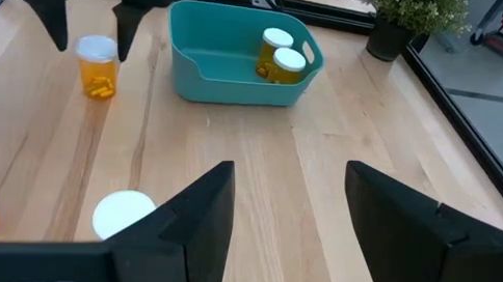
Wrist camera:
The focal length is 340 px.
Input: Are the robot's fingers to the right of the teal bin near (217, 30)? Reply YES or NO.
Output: YES
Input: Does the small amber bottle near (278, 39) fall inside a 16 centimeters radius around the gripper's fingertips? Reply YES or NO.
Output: NO
